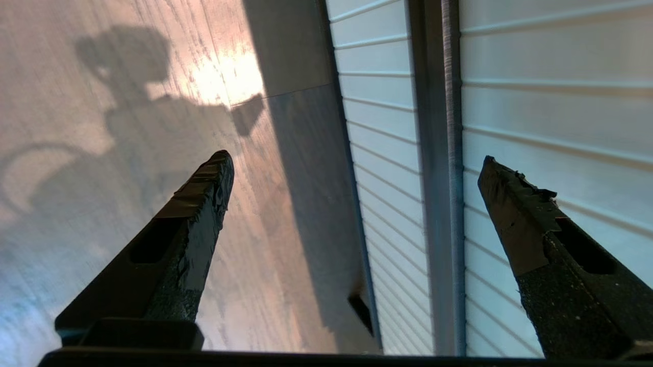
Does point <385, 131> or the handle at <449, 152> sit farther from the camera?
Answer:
Point <385, 131>
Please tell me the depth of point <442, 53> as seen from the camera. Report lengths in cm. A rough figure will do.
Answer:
14 centimeters
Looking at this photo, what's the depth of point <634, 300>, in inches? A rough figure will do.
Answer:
3 inches
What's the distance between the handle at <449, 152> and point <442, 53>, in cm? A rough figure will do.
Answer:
4 centimeters
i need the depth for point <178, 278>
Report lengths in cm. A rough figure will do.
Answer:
8 centimeters
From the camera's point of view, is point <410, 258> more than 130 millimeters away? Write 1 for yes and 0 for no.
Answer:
1
